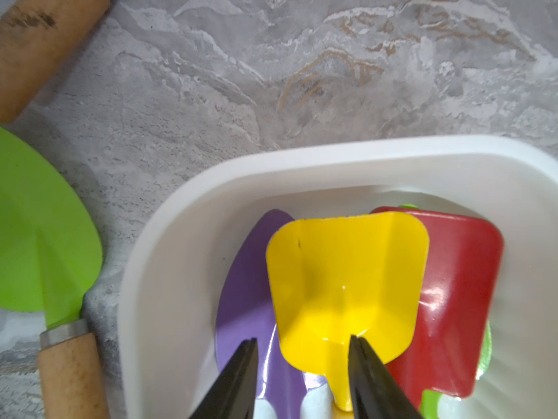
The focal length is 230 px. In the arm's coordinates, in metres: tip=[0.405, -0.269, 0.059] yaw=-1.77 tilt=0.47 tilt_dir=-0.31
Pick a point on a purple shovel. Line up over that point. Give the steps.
Purple shovel: pixel (244, 316)
Spot straight below the gripper: (300, 321)
Offset right in the picture ≈ -0.028 m
Offset up in the picture ≈ 0.002 m
Picture right, in the arm's axes = (cos(yaw), sin(yaw)) = (cos(-1.77), sin(-1.77)) = (-0.198, -0.980)
Picture up, in the arm's axes = (-sin(yaw), cos(yaw)) = (0.980, -0.198)
Move = offset right * picture right + offset up * picture up = -0.028 * (-0.198, -0.980) + 0.002 * (0.980, -0.198) = (0.008, 0.027) m
New position = tip + move = (0.405, -0.269) + (0.008, 0.027) = (0.413, -0.242) m
Length of the move = sqrt(0.008^2 + 0.027^2) = 0.028 m
Lined up before the move (within 0.02 m)? 0.028 >= 0.02, so no
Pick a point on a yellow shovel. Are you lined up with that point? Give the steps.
Yellow shovel: pixel (345, 266)
Spot straight below the gripper: (300, 321)
Offset right in the picture ≈ 0.021 m
Offset up in the picture ≈ 0.026 m
Picture right, in the arm's axes = (cos(yaw), sin(yaw)) = (cos(-1.77), sin(-1.77)) = (-0.198, -0.980)
Picture up, in the arm's axes = (-sin(yaw), cos(yaw)) = (0.980, -0.198)
Move = offset right * picture right + offset up * picture up = 0.021 * (-0.198, -0.980) + 0.026 * (0.980, -0.198) = (0.021, -0.026) m
New position = tip + move = (0.405, -0.269) + (0.021, -0.026) = (0.426, -0.295) m
Length of the move = sqrt(0.021^2 + (-0.026)^2) = 0.033 m
Lined up (within 0.02 m)? 0.033 >= 0.02, so no
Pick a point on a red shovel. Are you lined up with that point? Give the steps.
Red shovel: pixel (438, 365)
Spot straight below the gripper: (300, 321)
Offset right in the picture ≈ 0.072 m
Offset up in the picture ≈ -0.025 m
Picture right, in the arm's axes = (cos(yaw), sin(yaw)) = (cos(-1.77), sin(-1.77)) = (-0.198, -0.980)
Picture up, in the arm's axes = (-sin(yaw), cos(yaw)) = (0.980, -0.198)
Move = offset right * picture right + offset up * picture up = 0.072 * (-0.198, -0.980) + (-0.025) * (0.980, -0.198) = (-0.039, -0.066) m
New position = tip + move = (0.405, -0.269) + (-0.039, -0.066) = (0.366, -0.335) m
Length of the move = sqrt((-0.039)^2 + (-0.066)^2) = 0.077 m
Lined up (within 0.02 m)? 0.077 >= 0.02, so no
